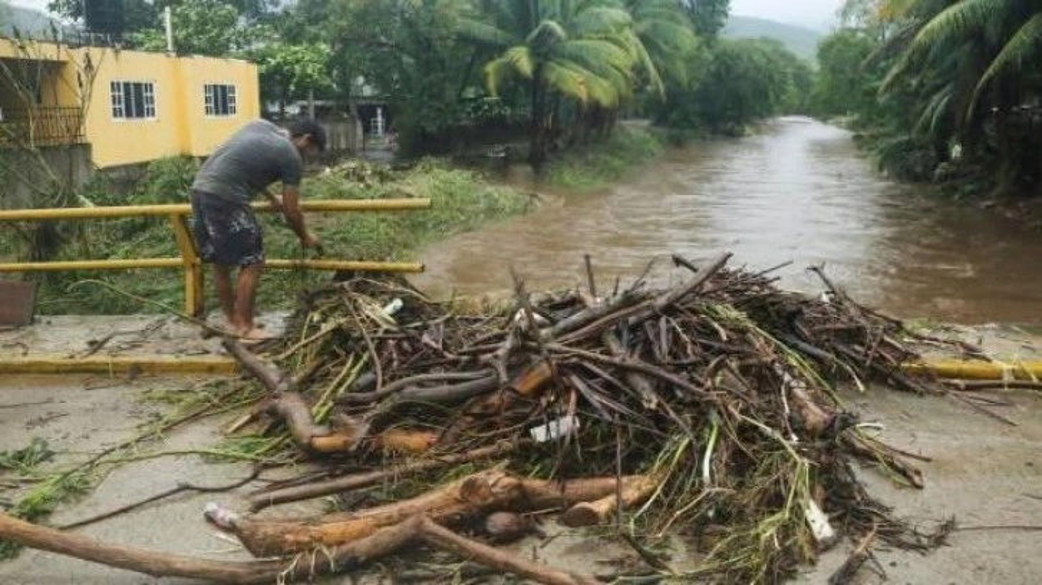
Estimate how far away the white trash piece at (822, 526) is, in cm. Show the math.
Edge pixels: (806, 500), (831, 546)
Actual size ≈ 20.6 cm
Apparent size = √((831 - 806)² + (546 - 500)²) = 52 px
Focal length ≈ 980 px
Depth = focal length · actual size / apparent size = 980 · 20.6 / 52 = 388.2 cm
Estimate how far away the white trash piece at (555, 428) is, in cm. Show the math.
Edge pixels: (530, 437), (579, 420)
Actual size ≈ 23.1 cm
Apparent size = √((579 - 530)² + (437 - 420)²) = 52 px
Depth = focal length · actual size / apparent size = 980 · 23.1 / 52 = 435.3 cm
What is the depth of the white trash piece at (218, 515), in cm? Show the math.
Edge pixels: (203, 508), (235, 525)
Actual size ≈ 14.5 cm
Apparent size = √((235 - 203)² + (525 - 508)²) = 36 px
Depth = focal length · actual size / apparent size = 980 · 14.5 / 36 = 394.7 cm
